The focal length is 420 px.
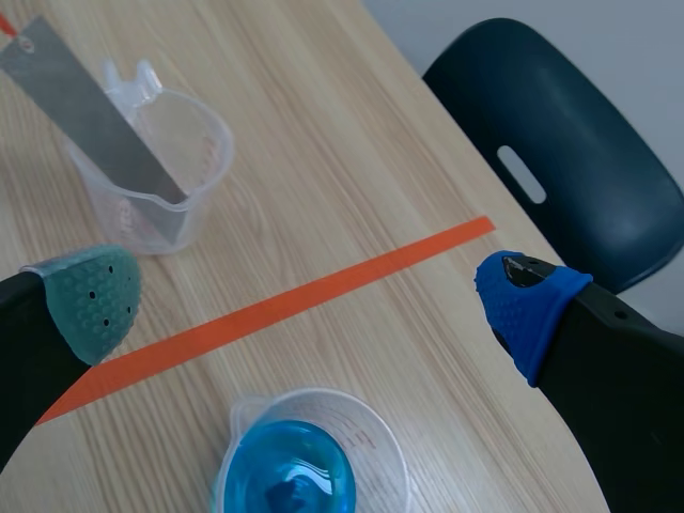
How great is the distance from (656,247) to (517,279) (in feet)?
1.771

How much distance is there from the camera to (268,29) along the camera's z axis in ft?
1.639

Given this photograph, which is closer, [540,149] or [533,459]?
[533,459]

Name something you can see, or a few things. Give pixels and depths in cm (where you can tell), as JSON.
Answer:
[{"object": "blue-liquid beaker", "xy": [305, 466]}, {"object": "plate", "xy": [92, 107], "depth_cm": 24.6}]

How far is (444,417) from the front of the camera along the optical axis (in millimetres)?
332

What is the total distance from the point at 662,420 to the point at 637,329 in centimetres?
1.4

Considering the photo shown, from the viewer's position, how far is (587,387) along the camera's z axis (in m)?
0.079

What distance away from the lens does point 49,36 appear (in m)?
0.221

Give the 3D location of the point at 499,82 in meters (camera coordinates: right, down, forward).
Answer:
(0.226, -0.257, 0.622)

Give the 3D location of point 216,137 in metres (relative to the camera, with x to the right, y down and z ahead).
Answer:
(-0.090, -0.080, 0.283)

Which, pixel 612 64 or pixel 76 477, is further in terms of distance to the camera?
pixel 612 64

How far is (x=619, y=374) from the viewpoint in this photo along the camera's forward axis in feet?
0.233

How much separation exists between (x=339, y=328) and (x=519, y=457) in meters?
0.182

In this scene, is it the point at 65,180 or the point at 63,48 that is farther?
the point at 65,180

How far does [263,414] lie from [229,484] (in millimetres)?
56

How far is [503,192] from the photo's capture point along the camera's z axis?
50.9cm

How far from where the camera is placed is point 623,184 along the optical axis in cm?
55.0

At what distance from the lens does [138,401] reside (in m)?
0.260
